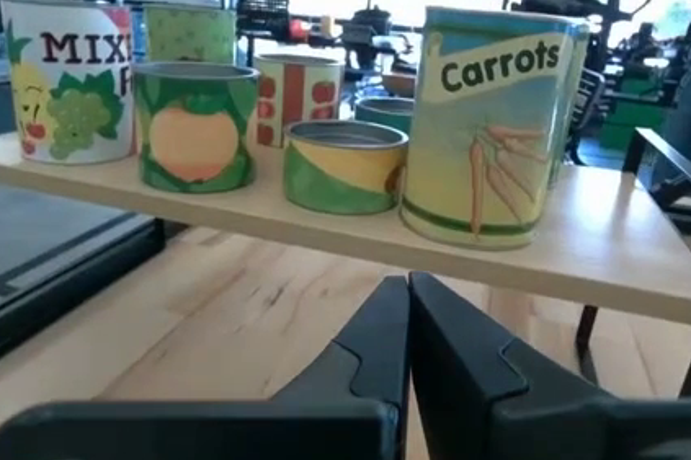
Q1. When the wrist drifts left in the image from above the teal can near <378, 110>, is it going toward or away from the carrot can near <494, 92>?
A1. away from

Q2. A tight bounding box around the carrot can near <494, 92> must grow to also include the teal can near <378, 110>. Which side edge has to be pushed outward, the right or left one?
A2. left

